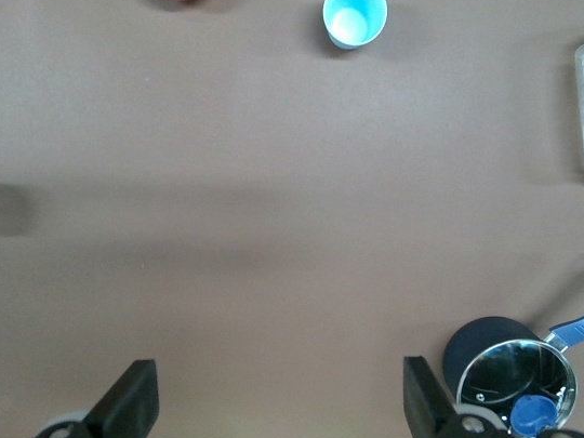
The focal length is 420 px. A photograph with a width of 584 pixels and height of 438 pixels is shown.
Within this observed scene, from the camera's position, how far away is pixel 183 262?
0.653 metres

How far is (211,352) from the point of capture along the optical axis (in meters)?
0.684

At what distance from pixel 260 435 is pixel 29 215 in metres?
0.511

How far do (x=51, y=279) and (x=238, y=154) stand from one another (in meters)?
0.358

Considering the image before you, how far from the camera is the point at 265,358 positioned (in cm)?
68.2

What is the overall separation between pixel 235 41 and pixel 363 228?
0.326 metres

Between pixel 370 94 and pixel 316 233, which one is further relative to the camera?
pixel 316 233

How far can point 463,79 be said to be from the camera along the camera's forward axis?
1.885 ft

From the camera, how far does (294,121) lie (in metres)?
0.600

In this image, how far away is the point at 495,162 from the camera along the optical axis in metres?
0.597

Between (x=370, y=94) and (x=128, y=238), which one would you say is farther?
(x=128, y=238)

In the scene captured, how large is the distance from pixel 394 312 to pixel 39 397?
0.605m

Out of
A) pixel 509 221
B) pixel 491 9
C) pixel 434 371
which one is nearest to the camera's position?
pixel 491 9

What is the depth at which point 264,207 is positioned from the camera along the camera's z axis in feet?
2.062

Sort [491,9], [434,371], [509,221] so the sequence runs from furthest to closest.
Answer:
[434,371]
[509,221]
[491,9]

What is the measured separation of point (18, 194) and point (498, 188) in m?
0.717

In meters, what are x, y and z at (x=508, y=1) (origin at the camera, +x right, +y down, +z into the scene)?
(0.296, -0.298, 0.549)

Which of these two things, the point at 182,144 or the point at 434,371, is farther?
the point at 434,371

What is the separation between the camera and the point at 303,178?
0.617 meters

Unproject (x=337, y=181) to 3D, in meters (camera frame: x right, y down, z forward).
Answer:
(0.068, -0.056, 0.615)

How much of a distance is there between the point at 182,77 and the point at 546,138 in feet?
1.744

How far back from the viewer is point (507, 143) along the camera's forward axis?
1.937ft

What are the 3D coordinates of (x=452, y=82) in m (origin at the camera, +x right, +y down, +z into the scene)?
(0.227, -0.193, 0.576)
